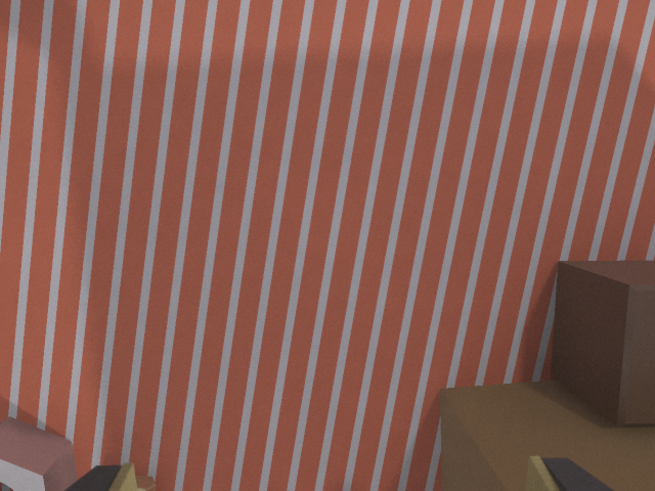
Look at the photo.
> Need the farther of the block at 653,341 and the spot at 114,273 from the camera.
The spot at 114,273 is farther.
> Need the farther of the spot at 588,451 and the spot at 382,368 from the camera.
The spot at 382,368 is farther.
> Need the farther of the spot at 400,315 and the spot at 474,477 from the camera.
The spot at 400,315 is farther.
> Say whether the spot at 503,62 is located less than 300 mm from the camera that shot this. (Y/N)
Y
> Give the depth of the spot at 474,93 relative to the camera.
It's roughly 165 mm from the lens.
